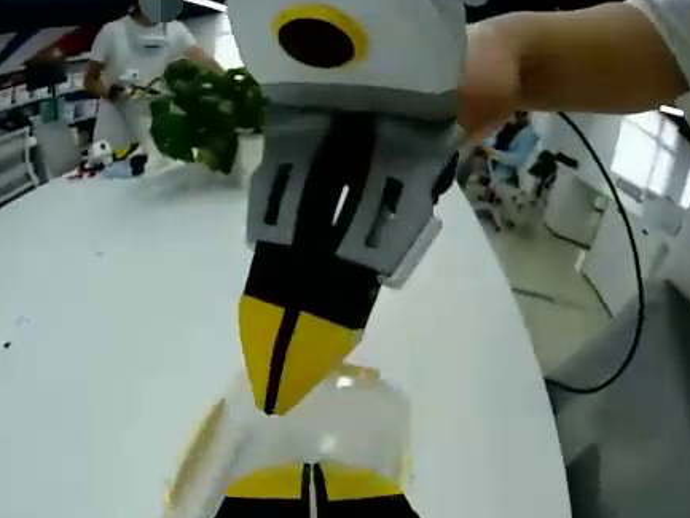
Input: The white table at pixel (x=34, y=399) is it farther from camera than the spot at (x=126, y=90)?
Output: No
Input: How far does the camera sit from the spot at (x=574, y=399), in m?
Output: 0.287 m
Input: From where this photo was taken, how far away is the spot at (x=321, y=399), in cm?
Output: 26.0 cm
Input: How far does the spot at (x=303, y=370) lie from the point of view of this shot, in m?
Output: 0.124 m
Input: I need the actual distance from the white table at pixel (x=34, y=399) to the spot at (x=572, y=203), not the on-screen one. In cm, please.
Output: 392.4 cm
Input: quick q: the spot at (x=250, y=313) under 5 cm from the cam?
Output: No
